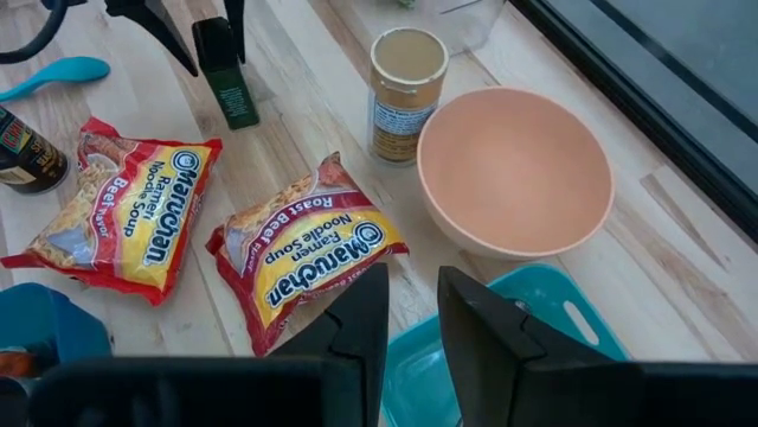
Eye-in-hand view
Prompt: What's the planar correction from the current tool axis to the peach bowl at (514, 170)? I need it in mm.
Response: 112 mm right / 30 mm down.

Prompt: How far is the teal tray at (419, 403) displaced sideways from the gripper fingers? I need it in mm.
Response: 18 mm right.

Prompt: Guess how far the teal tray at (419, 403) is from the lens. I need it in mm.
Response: Around 276 mm.

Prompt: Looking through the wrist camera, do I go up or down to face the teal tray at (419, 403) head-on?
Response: Down.

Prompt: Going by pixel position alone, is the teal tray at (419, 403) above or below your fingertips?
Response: Below.

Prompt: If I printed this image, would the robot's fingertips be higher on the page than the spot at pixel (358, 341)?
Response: Yes.

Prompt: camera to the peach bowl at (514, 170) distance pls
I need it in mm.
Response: Around 351 mm.

